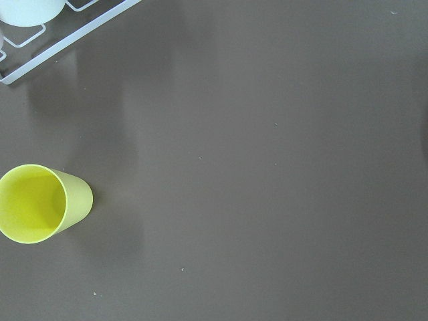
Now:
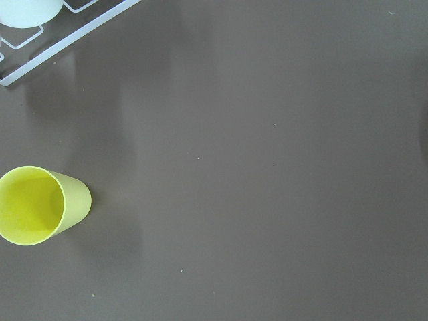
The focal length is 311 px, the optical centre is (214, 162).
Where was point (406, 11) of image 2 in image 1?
[408, 10]
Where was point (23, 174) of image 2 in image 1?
[25, 173]
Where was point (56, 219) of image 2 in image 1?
[58, 218]
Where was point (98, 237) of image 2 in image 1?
[99, 236]
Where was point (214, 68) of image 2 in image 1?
[215, 67]
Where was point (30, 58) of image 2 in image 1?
[32, 57]
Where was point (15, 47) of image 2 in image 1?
[17, 45]
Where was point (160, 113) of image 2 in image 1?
[161, 112]
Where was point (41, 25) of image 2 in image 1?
[44, 24]
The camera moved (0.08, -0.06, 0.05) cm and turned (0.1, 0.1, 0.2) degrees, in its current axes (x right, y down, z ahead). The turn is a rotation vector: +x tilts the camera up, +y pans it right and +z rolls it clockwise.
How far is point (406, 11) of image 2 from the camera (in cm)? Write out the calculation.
Same point in image 1: (408, 10)
Lens distortion: small
Corrected for the turn = (408, 10) rotated by (-0.1, -0.1, -0.2) degrees = (407, 10)
Disparity in x = 407 - 406 = 1 px, too small to triangulate
Depth ≈ 37.8 cm
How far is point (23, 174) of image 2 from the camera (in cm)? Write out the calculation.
Same point in image 1: (25, 173)
Lens distortion: small
Corrected for the turn = (25, 173) rotated by (-0.1, -0.1, -0.2) degrees = (24, 174)
Disparity in x = 24 - 23 = 1 px, too small to triangulate
Depth ≈ 31.1 cm
